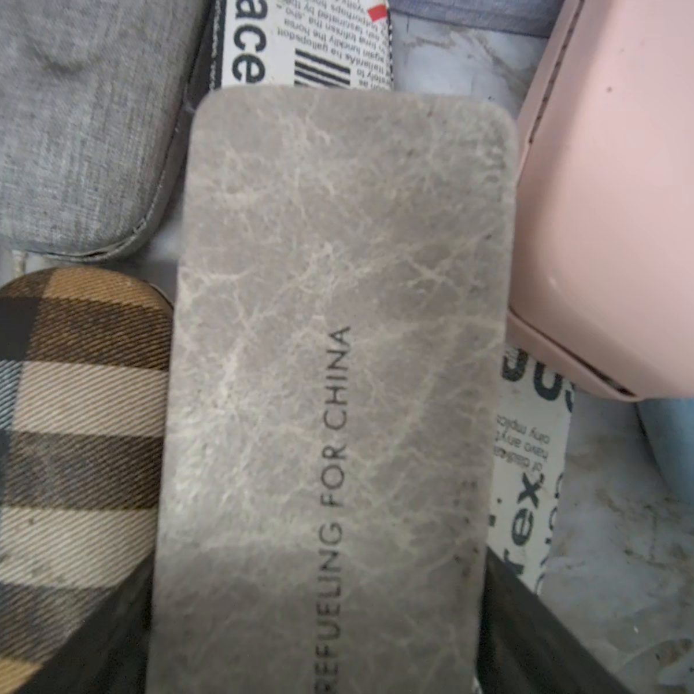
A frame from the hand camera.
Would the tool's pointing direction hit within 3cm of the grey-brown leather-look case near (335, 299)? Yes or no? No
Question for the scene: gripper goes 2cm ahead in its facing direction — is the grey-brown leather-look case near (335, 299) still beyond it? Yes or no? No
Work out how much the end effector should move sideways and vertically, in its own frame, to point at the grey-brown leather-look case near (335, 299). Right: 0.2cm; up: 6.2cm
